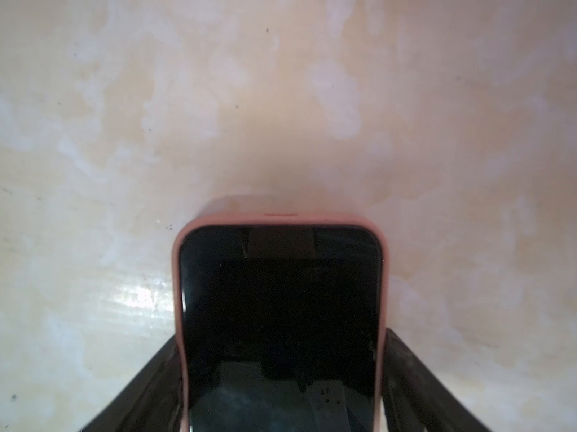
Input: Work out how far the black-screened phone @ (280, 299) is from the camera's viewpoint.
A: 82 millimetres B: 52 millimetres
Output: A
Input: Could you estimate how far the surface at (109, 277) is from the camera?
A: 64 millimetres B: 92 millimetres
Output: B
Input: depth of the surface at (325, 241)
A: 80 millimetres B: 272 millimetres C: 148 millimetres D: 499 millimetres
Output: A
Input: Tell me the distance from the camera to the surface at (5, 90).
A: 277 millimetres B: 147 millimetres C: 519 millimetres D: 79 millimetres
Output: D
